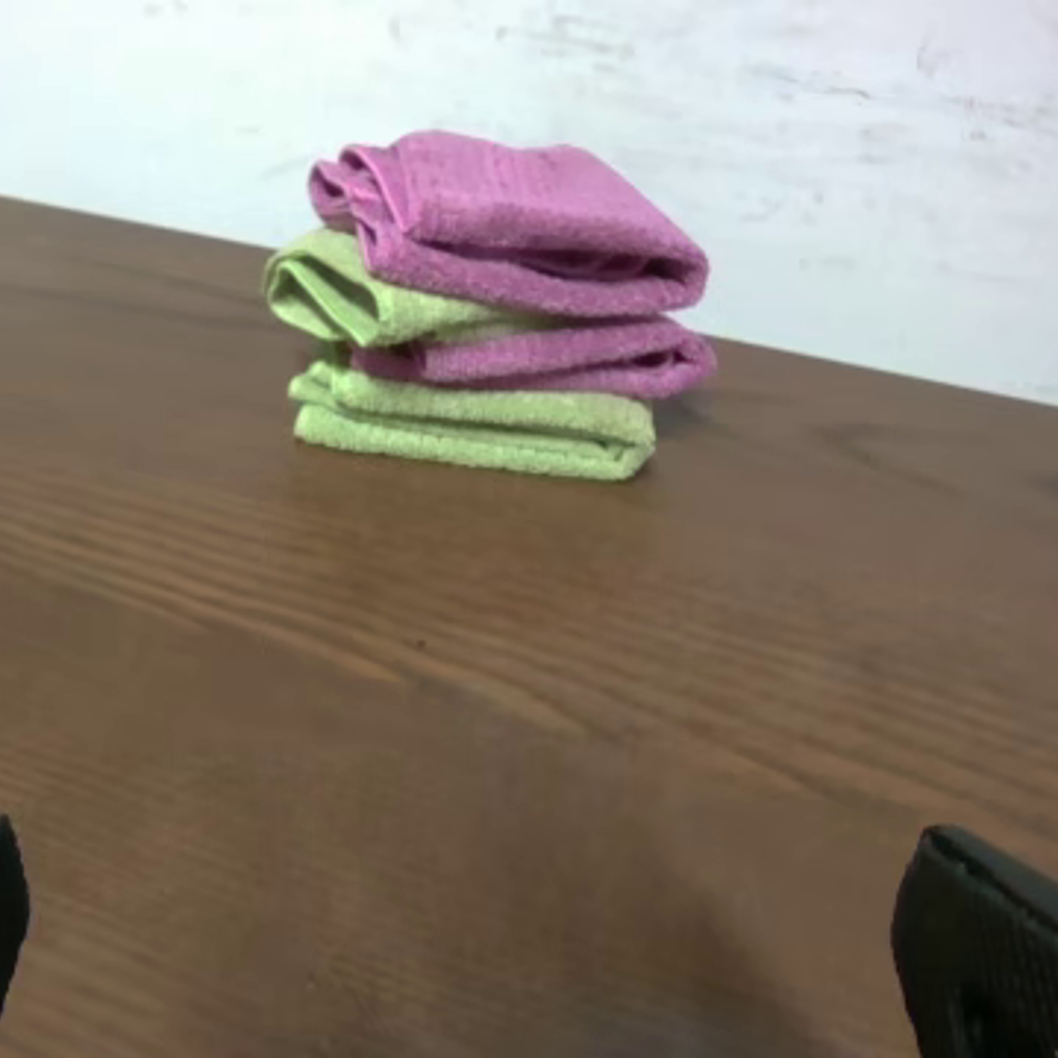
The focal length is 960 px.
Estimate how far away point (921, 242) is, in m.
0.566
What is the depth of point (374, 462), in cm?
43.1
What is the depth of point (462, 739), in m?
0.304
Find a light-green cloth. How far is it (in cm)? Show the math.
Location: (574, 436)
Opposite edges: (291, 399), (653, 444)
Apparent size = sqrt((653 - 291)**2 + (444 - 399)**2) = 365 px
Actual size ~ 16.2 cm
Depth = focal length * actual size / apparent size = 960 * 16.2 / 365 = 42.6 cm
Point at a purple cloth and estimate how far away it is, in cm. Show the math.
Location: (495, 224)
Opposite edges: (313, 201), (698, 247)
Apparent size = sqrt((698 - 313)**2 + (247 - 201)**2) = 388 px
Actual size ~ 16.2 cm
Depth = focal length * actual size / apparent size = 960 * 16.2 / 388 = 40.1 cm
